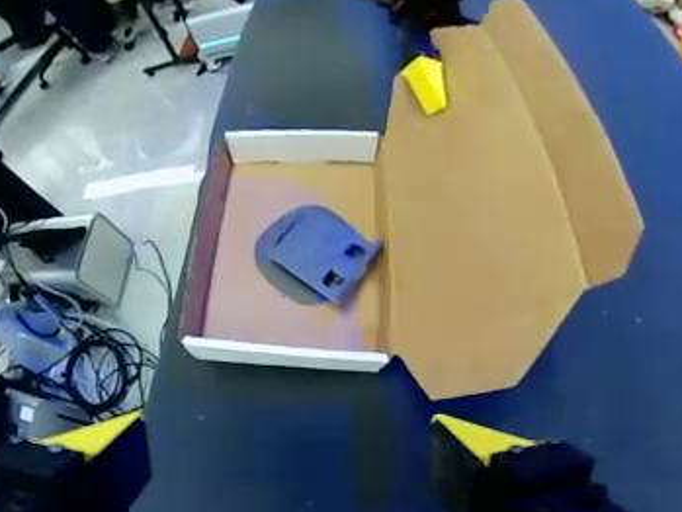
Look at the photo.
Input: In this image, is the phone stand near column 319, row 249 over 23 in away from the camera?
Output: No.
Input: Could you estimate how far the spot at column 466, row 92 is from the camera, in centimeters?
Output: I'd say 25.6 cm.
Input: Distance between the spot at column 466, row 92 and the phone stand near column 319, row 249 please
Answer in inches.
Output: Approximately 6.5 in.
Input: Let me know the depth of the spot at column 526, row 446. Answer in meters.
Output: The spot at column 526, row 446 sits about 0.080 m away.
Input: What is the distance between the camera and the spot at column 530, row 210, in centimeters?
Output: It's roughly 20.2 cm from the lens.
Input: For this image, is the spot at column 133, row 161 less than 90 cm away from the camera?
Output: No.
